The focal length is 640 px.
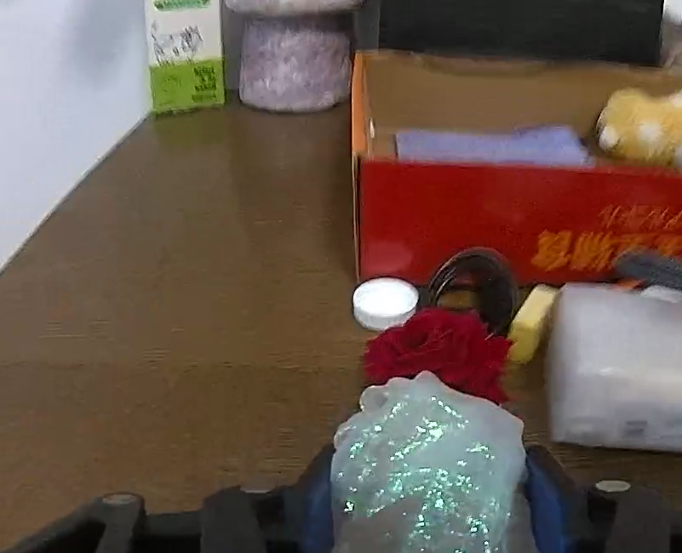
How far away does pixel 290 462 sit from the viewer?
22.3 centimetres

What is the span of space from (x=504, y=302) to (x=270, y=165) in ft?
0.77

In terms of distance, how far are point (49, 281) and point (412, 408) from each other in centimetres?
26.8

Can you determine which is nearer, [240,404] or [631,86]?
[240,404]

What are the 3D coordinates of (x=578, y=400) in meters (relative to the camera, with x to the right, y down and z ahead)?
(0.081, 0.042, 0.204)

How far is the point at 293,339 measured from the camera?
0.934 ft

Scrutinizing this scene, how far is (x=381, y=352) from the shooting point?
0.23 metres

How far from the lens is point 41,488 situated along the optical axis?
0.699 ft

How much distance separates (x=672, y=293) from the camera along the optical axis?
8.94 inches

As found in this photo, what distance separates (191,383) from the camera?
262 millimetres

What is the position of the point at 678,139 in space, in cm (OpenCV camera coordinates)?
(25.0, -10.7, 42.3)

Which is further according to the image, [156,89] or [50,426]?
[156,89]

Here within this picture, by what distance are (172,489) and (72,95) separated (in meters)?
0.61

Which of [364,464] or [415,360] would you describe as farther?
[415,360]

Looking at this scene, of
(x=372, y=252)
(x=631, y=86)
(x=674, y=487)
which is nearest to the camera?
(x=674, y=487)

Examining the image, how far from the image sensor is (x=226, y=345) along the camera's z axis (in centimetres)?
28.2

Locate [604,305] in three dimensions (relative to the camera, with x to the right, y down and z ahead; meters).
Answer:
(0.099, 0.010, 0.226)

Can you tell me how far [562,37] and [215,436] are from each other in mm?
449

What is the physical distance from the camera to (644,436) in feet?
0.67

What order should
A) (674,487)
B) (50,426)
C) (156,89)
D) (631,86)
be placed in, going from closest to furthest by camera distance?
(674,487) → (50,426) → (631,86) → (156,89)

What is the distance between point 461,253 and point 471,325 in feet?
0.24

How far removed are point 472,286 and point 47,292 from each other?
0.23m

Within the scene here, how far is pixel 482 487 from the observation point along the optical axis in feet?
0.40
